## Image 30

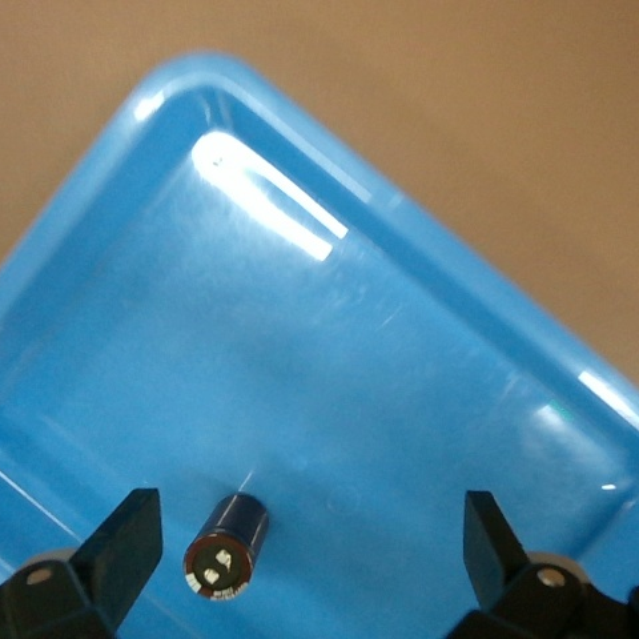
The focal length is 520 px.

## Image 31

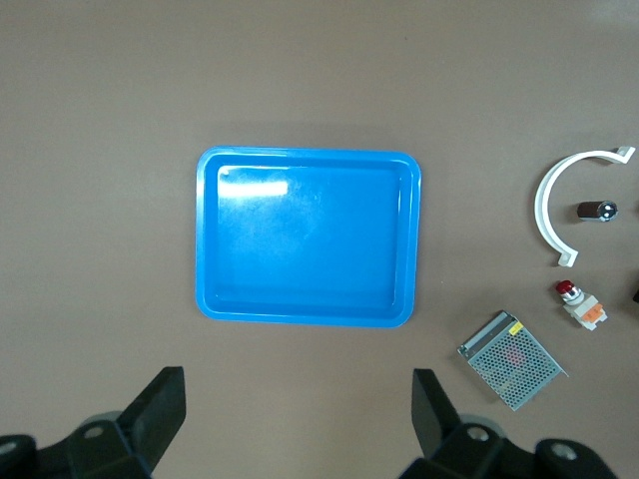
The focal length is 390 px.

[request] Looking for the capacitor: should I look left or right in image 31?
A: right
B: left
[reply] A
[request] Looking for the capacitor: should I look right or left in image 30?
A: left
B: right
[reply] A
